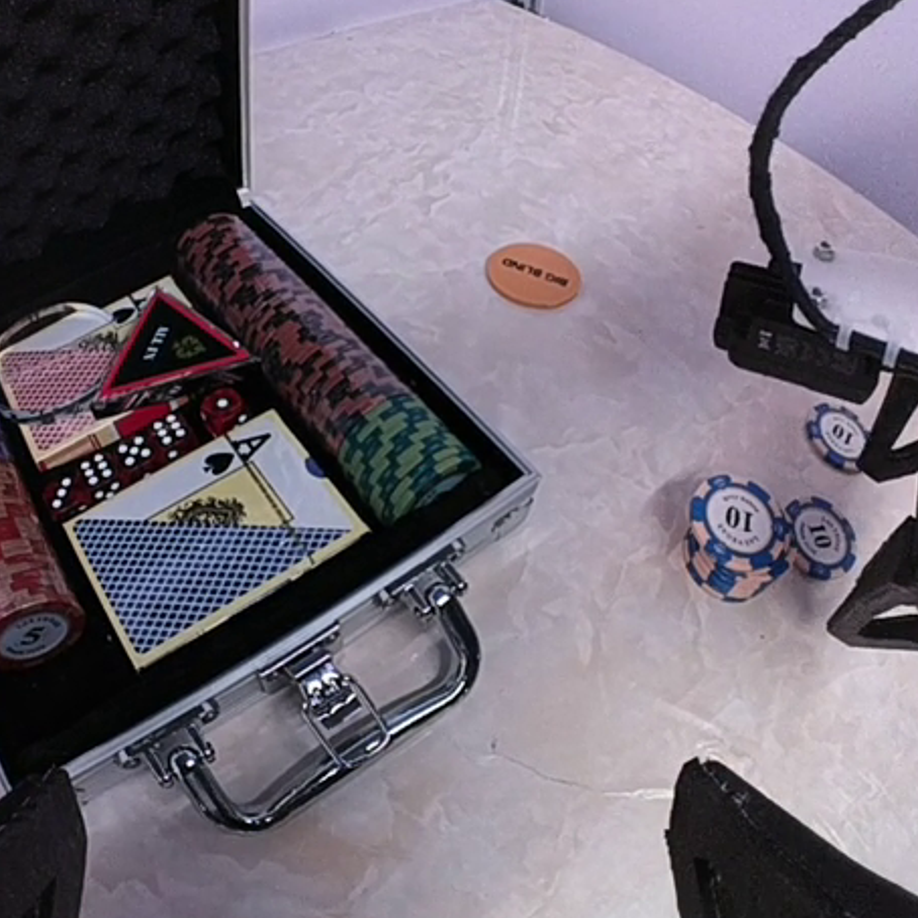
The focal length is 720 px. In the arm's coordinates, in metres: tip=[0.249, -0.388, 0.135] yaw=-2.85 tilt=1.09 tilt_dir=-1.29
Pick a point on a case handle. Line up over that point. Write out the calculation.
Case handle: at (354, 730)
Going straight down, the gripper lands at: (364, 872)
Error right in the image ≈ -0.002 m
Error up in the image ≈ 0.045 m
Image right, in the arm's axes = (cos(yaw), sin(yaw)) = (cos(-2.85), sin(-2.85)) = (-0.958, -0.287)
Image up, in the arm's axes = (-sin(yaw), cos(yaw)) = (0.287, -0.958)
Move = error right × image right + error up × image up = -0.002 × (-0.958, -0.287) + 0.045 × (0.287, -0.958) = (0.015, -0.043) m
Goal = tip + move = (0.249, -0.388) + (0.015, -0.043) = (0.264, -0.431) m
Length of the move = √(0.015² + (-0.043)²) = 0.046 m
Lined up to begin with (within 0.02 m)? 0.046 ≥ 0.02, so no
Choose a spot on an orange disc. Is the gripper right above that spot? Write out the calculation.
Orange disc: at (530, 276)
Going straight down, the gripper lands at: (364, 872)
Error right in the image ≈ 0.089 m
Error up in the image ≈ 0.268 m
Image right, in the arm's axes = (cos(yaw), sin(yaw)) = (cos(-2.85), sin(-2.85)) = (-0.958, -0.287)
Image up, in the arm's axes = (-sin(yaw), cos(yaw)) = (0.287, -0.958)
Move = error right × image right + error up × image up = 0.089 × (-0.958, -0.287) + 0.268 × (0.287, -0.958) = (-0.008, -0.282) m
Goal = tip + move = (0.249, -0.388) + (-0.008, -0.282) = (0.241, -0.670) m
Length of the move = √((-0.008)² + (-0.282)²) = 0.282 m
Lined up (within 0.02 m)? 0.282 ≥ 0.02, so no
